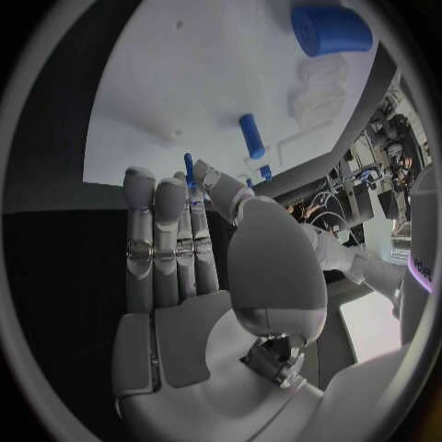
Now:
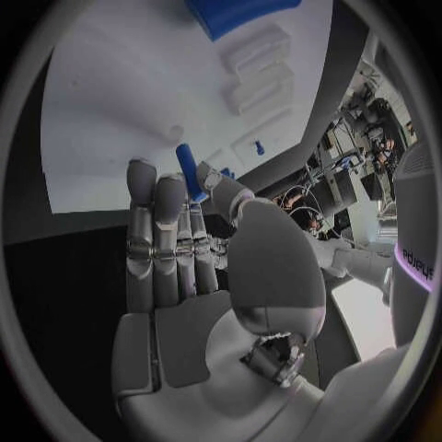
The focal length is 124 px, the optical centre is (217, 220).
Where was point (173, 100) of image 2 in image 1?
[255, 89]
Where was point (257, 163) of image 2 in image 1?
[291, 165]
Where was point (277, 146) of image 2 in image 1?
[312, 152]
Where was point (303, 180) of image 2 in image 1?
[322, 189]
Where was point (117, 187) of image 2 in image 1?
[166, 162]
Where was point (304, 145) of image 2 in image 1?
[333, 154]
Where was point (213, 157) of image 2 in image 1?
hidden
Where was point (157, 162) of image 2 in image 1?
[215, 144]
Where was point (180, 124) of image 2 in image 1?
[250, 112]
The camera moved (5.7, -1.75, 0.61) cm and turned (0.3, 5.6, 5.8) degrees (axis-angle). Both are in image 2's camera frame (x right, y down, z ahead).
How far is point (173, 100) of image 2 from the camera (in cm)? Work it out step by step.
Match in image 1: (255, 89)
Lens distortion: too large to triangulate
Estimated depth ~ 8.8 cm
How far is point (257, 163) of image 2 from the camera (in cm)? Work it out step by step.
Match in image 1: (291, 165)
Lens distortion: too large to triangulate
Estimated depth ~ 30.9 cm
